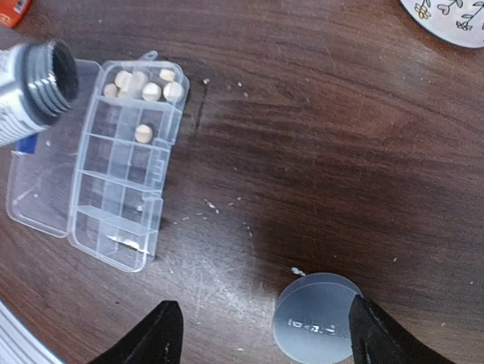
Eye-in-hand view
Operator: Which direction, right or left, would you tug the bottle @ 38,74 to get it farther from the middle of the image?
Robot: left
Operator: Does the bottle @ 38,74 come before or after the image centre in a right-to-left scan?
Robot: after
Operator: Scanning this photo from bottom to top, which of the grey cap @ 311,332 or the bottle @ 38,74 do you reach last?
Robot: the bottle
